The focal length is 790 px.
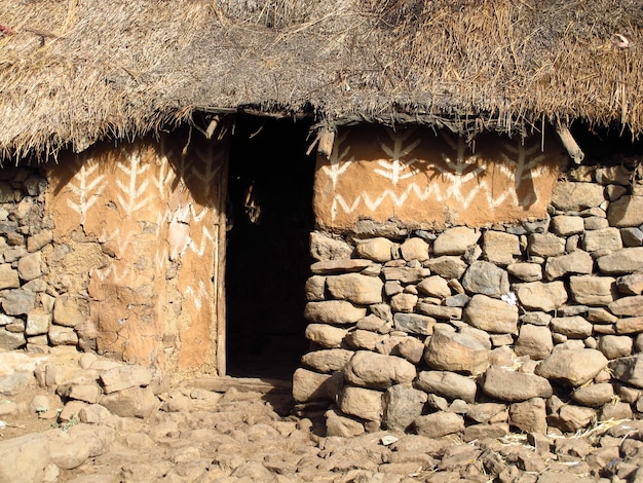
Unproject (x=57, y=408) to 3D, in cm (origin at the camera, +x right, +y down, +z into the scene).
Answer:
(-173, 109, 516)

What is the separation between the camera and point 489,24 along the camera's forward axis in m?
5.59

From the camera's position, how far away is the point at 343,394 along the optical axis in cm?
493

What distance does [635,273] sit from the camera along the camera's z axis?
4887 mm

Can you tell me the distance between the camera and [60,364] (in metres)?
5.46

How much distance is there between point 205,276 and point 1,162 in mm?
1713

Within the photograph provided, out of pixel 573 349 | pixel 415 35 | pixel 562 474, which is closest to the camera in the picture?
pixel 562 474

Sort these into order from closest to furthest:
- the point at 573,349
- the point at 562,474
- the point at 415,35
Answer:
the point at 562,474
the point at 573,349
the point at 415,35

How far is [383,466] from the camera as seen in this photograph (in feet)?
14.2

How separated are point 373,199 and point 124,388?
2088 mm

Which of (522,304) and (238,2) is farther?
(238,2)

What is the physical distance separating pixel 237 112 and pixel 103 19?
1.74 m

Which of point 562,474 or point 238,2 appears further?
point 238,2

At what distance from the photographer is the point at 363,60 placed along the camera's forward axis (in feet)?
18.7

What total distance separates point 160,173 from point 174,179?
19 centimetres

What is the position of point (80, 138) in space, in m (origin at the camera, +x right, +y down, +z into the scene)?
(-1.65, -0.71, 5.41)

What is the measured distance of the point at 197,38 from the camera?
618cm

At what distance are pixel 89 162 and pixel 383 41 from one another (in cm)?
231

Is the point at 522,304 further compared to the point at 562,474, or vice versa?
the point at 522,304

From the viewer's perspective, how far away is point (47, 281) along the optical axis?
5.70 metres

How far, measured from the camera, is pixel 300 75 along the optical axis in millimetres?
5629

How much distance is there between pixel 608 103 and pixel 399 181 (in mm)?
1411

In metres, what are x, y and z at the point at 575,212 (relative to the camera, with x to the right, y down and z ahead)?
(1.64, -0.19, 5.12)
